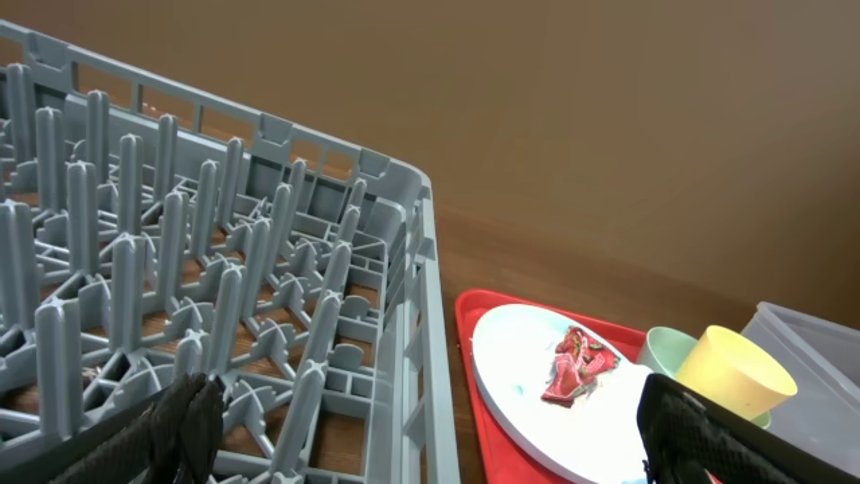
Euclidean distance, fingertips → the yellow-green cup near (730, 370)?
My estimate: 36.9 centimeters.
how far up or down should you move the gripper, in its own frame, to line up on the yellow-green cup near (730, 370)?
You'd move 18.0 centimeters down.
